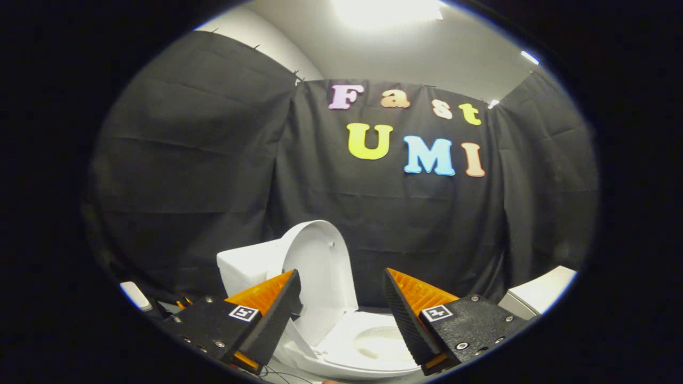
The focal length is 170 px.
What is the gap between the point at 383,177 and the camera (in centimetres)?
115.0

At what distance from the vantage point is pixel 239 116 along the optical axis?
0.856 meters

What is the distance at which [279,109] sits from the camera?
1.212 meters

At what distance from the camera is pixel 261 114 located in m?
1.039

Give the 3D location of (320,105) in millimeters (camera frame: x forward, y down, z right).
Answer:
(1290, -882, -221)

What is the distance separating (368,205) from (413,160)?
1.574 ft

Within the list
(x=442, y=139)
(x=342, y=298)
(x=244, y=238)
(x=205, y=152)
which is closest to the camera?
(x=342, y=298)

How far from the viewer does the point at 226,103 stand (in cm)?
71.3

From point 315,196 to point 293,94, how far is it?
1.159 m

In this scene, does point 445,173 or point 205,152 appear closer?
point 205,152

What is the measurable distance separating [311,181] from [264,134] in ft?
1.838

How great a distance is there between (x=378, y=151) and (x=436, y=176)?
468 mm

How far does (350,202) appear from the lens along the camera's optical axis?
1.164 m

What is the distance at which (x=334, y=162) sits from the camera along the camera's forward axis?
1.208 meters

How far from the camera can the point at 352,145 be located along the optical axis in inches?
47.96

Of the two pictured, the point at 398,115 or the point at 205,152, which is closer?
the point at 205,152

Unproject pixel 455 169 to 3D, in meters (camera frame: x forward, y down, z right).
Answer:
(1.055, -0.211, 0.792)

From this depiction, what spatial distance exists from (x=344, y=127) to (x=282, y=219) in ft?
3.072

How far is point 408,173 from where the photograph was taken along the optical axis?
3.679 feet

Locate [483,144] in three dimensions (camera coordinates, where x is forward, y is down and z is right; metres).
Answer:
(1.014, -0.472, 1.127)

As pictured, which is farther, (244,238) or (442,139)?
(442,139)

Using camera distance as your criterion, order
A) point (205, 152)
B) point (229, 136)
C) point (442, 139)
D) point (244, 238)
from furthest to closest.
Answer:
point (442, 139)
point (244, 238)
point (229, 136)
point (205, 152)

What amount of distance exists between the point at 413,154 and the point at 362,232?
2.352 ft
